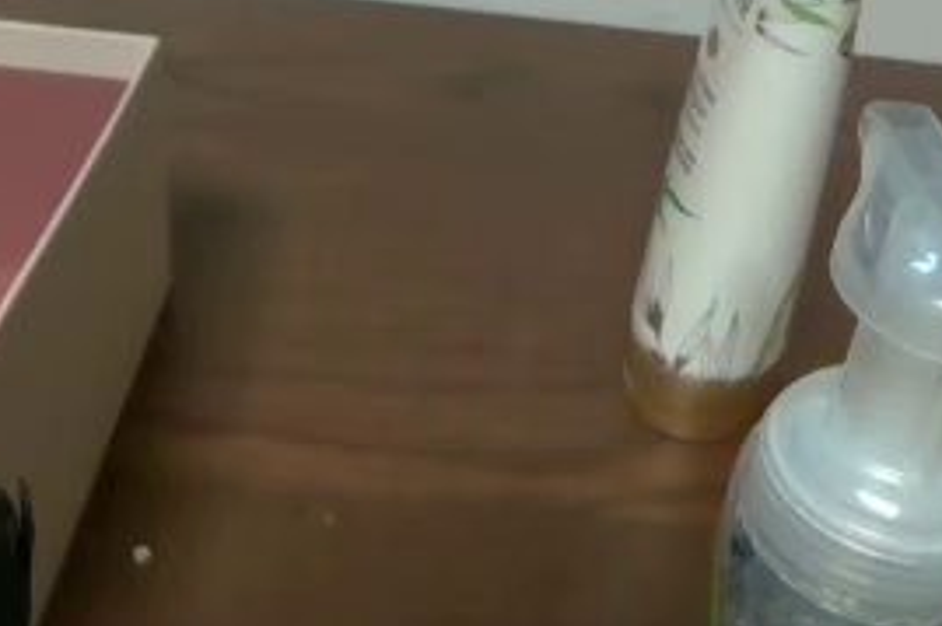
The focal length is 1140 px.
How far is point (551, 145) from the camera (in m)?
0.500
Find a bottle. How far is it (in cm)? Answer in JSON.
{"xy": [870, 494], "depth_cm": 16.6}
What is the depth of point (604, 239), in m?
0.443
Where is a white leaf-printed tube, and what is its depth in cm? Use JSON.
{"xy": [747, 166], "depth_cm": 30.3}
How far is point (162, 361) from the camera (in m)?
0.352
